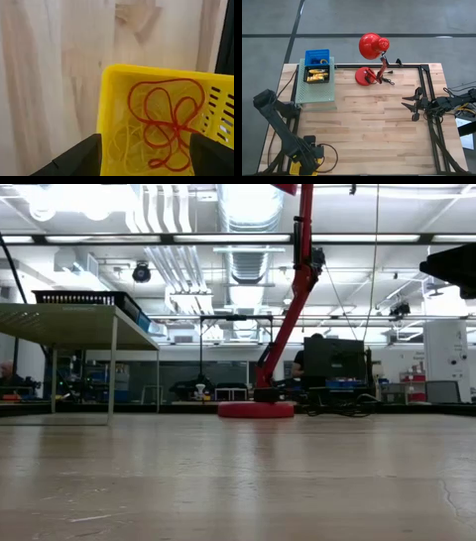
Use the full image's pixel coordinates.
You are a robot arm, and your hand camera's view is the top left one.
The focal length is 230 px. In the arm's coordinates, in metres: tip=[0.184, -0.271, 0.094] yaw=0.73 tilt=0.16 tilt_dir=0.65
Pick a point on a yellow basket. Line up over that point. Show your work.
Yellow basket: pixel (230, 110)
Going straight down, the gripper lands at: (121, 84)
Offset right in the image ~ 0.086 m
Offset up in the image ~ -0.016 m
Image right, in the arm's axes = (cos(yaw), sin(yaw)) = (cos(0.73), sin(0.73)) = (0.745, 0.667)
Image up, in the arm's axes = (-sin(yaw), cos(yaw)) = (-0.667, 0.745)
Move = offset right * image right + offset up * image up = 0.086 * (0.745, 0.667) + (-0.016) * (-0.667, 0.745) = (0.075, 0.045) m
New position = tip + move = (0.184, -0.271) + (0.075, 0.045) = (0.259, -0.226) m
Length of the move = sqrt(0.075**2 + 0.045**2) = 0.087 m
Already lined up (within 0.02 m)? 0.087 >= 0.02, so no
